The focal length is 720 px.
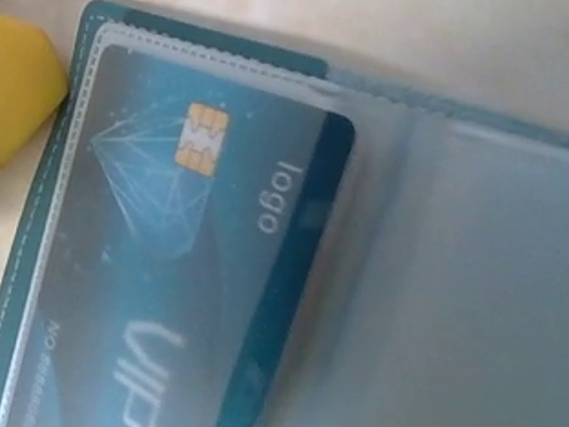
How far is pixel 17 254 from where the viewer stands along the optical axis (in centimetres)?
14.6

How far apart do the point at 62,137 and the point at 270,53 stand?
51 mm

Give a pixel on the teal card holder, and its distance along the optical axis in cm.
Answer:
(557, 318), 10.0 cm

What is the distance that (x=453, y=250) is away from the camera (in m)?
0.105

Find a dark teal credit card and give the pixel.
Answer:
(175, 318)

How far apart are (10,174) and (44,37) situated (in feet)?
0.115

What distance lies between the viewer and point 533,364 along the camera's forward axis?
0.101 metres

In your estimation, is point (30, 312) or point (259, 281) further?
point (30, 312)

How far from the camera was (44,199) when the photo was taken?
0.481 feet

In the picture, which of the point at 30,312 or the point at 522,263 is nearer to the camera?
the point at 522,263

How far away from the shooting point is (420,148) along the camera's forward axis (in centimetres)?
11.0

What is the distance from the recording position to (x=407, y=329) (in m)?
0.108

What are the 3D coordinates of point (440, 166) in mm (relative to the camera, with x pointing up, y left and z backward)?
(7, -22, -108)

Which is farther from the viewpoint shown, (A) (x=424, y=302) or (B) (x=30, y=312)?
(B) (x=30, y=312)

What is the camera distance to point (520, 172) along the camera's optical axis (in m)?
0.103

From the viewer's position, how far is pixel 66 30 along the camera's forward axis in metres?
0.151

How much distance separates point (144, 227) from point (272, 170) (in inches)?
1.06

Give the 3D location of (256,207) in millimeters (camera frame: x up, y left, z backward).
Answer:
(1, 5, -116)

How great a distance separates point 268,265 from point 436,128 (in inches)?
1.30
